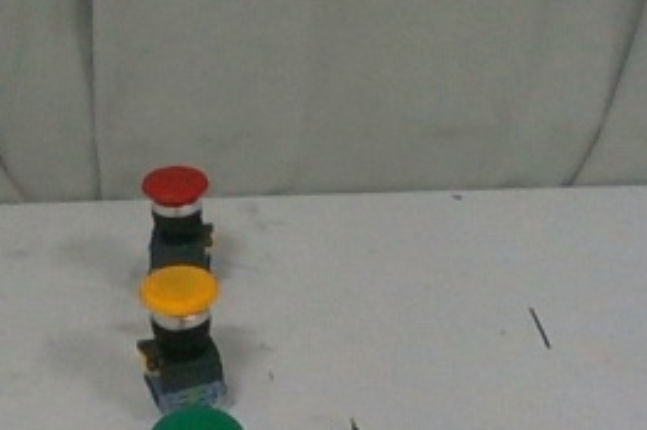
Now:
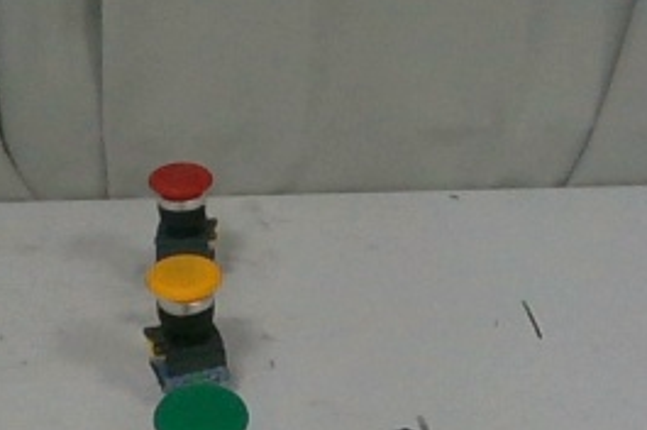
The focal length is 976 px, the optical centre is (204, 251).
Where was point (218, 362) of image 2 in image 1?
[214, 377]
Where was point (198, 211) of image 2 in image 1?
[194, 217]
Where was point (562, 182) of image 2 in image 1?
[569, 181]
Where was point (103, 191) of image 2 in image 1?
[96, 193]
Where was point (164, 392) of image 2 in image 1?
[159, 411]
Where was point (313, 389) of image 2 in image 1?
[313, 404]
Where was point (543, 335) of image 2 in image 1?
[551, 345]
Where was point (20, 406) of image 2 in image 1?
[9, 423]
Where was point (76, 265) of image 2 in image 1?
[68, 271]
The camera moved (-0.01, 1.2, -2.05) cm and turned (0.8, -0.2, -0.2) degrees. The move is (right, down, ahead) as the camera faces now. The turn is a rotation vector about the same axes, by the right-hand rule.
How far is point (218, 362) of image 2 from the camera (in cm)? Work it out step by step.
Same point in image 1: (214, 377)
Lens distortion: small
Without the rotation = (214, 377) rotated by (-0.8, 0.2, 0.2) degrees = (217, 391)
Shift in y = 391 - 362 = 29 px
Pixels from centre = 391 - 251 = 140 px
Depth = (focal length * move down - pixels from centre * move ahead) / shift = (976 * 1.2 - 140 * (-2.05)) / 29 = (1171.2 - (-287)) / 29 = 1458.2 / 29 = 50.3 cm
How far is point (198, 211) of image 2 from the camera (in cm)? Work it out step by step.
Same point in image 1: (194, 217)
Lens distortion: small
Without the rotation = (194, 217) rotated by (-0.8, 0.2, 0.2) degrees = (198, 231)
Shift in y = 231 - 211 = 20 px
Pixels from centre = 231 - 251 = -20 px
Depth = (focal length * move down - pixels from centre * move ahead) / shift = (976 * 1.2 - (-20) * (-2.05)) / 20 = (1171.2 - 41) / 20 = 1130.2 / 20 = 56.5 cm
